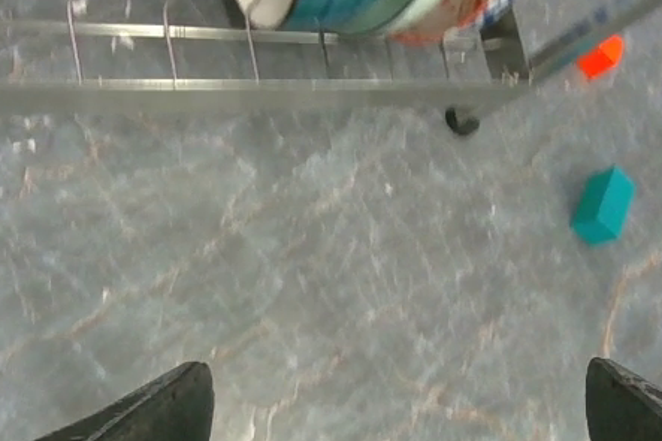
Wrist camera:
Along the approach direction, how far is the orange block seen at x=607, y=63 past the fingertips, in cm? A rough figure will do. 36 cm.
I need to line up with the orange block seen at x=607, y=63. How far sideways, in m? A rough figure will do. 0.16 m to the right.
